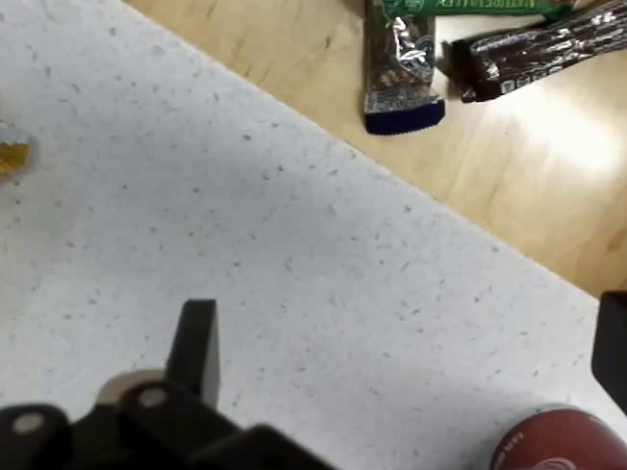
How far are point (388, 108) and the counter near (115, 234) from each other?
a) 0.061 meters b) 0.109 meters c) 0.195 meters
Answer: c) 0.195 meters
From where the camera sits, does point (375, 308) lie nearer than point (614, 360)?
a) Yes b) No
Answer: b) No
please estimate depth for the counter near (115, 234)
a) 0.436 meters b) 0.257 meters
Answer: b) 0.257 meters
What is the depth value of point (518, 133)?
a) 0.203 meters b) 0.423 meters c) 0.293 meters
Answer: b) 0.423 meters
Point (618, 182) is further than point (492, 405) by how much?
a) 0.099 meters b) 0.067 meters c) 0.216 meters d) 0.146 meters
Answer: d) 0.146 meters
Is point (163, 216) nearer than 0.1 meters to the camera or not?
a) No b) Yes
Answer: a) No
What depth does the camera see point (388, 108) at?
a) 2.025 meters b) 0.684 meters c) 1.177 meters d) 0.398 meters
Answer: d) 0.398 meters
